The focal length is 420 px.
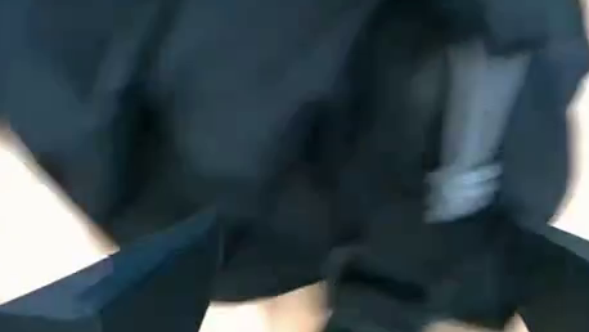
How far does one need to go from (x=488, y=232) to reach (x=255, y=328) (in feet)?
0.483

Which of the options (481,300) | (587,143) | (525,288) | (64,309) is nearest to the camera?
(64,309)

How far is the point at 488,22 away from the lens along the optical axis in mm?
96

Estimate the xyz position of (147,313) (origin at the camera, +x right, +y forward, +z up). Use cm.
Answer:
(-2.5, 7.2, -2.5)

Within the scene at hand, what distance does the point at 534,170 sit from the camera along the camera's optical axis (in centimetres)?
11.3

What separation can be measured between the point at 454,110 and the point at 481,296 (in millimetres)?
60

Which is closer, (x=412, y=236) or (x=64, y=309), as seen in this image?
(x=64, y=309)

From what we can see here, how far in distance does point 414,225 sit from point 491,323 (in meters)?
0.041

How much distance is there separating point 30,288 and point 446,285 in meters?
0.244

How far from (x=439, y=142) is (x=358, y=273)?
55 millimetres

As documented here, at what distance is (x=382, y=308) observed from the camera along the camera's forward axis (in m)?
0.135

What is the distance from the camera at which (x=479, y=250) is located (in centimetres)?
12.1

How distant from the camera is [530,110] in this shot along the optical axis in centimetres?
10.9

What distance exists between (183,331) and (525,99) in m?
0.102

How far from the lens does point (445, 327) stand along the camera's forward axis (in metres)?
0.210

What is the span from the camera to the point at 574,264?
0.074 meters

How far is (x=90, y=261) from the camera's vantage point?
256 millimetres

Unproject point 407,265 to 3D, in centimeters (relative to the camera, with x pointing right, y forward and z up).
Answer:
(3.6, 13.0, -3.1)

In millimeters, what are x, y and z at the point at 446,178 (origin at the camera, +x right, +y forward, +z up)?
(42, 111, -3)

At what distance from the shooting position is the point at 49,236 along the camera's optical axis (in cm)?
26.7

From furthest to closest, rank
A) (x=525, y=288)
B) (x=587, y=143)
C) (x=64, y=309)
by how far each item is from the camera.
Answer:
(x=587, y=143), (x=525, y=288), (x=64, y=309)

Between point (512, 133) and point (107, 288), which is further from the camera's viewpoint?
point (512, 133)
